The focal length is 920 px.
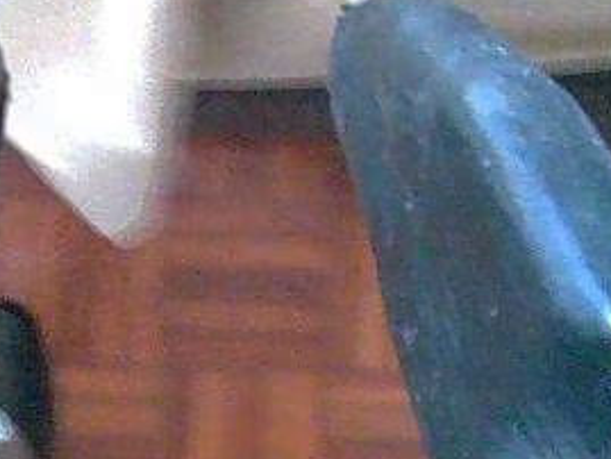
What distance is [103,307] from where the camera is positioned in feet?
2.189

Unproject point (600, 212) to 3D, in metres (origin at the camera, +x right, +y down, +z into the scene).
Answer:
(0.019, -0.001, 0.064)

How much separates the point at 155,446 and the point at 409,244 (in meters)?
0.635

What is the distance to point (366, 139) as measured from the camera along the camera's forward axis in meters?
0.090

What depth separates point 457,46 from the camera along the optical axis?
0.077m

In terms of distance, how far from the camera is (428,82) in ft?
0.250

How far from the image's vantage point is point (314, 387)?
697 mm

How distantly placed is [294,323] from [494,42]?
24.35 inches

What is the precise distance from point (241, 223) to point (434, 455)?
597mm

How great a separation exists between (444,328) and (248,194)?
0.600 metres

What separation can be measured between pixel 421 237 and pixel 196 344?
0.611m

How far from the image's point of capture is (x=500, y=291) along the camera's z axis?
67 mm

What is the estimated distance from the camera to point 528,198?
65 mm

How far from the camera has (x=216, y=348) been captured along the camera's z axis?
682 millimetres

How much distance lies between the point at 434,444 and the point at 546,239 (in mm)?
24

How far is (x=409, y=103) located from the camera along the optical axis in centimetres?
7.9

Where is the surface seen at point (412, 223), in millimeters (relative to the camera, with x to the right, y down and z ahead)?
(9, -1, 81)

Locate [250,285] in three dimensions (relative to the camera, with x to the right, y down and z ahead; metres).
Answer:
(-0.041, 0.040, 0.678)
